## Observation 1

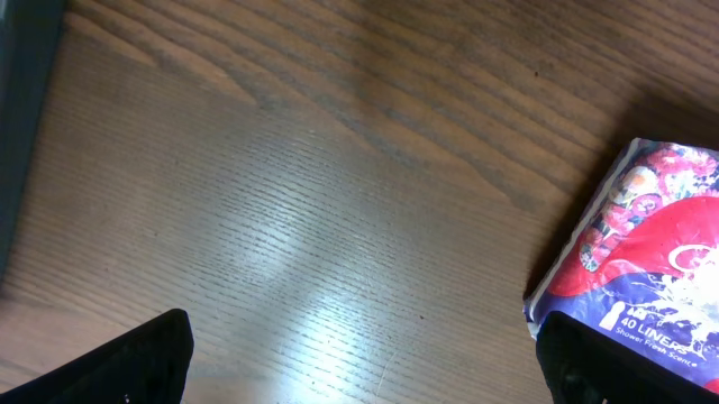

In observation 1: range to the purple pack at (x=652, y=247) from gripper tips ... 6.1 inches.
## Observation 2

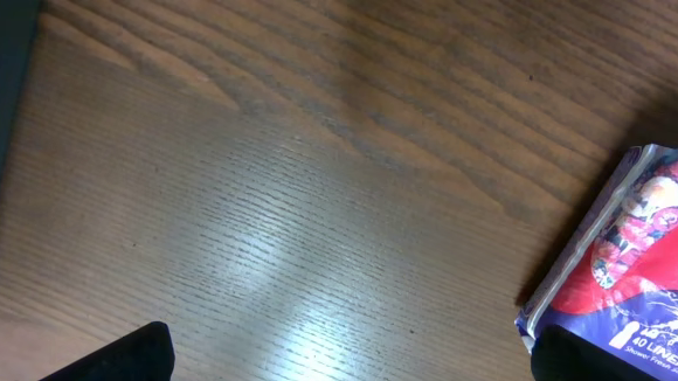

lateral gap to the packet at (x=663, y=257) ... 5.6 inches right.
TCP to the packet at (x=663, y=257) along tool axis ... 2.9 inches.
